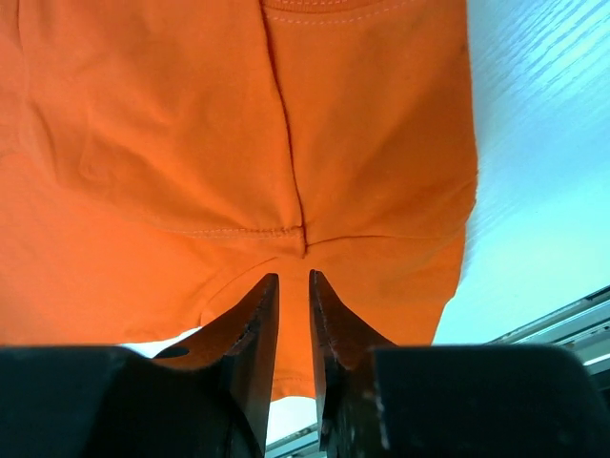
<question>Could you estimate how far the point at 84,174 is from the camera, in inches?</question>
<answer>Approximately 9 in.</answer>
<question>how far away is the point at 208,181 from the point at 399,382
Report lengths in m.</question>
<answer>About 0.19 m, straight-line.</answer>
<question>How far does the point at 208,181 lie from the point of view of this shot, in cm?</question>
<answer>Looks like 20 cm.</answer>
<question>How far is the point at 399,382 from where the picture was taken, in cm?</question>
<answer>Depth: 3 cm.</answer>
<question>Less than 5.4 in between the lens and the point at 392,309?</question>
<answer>No</answer>
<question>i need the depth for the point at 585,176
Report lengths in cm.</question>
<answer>15 cm or so.</answer>
